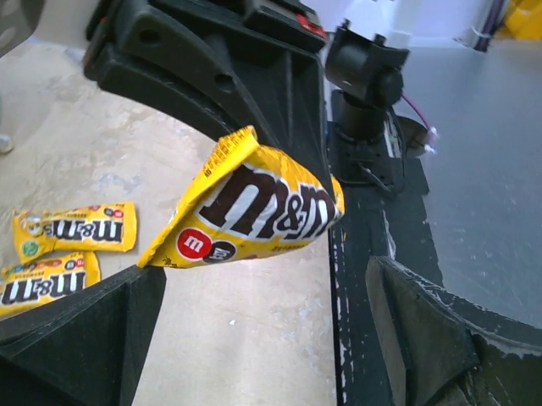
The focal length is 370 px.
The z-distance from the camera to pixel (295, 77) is 192 mm.
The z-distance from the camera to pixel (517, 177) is 457 mm.
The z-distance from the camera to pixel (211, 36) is 152 mm.
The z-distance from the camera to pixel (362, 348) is 330 mm.
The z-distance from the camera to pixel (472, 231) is 404 mm.
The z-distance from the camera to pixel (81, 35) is 157 mm.
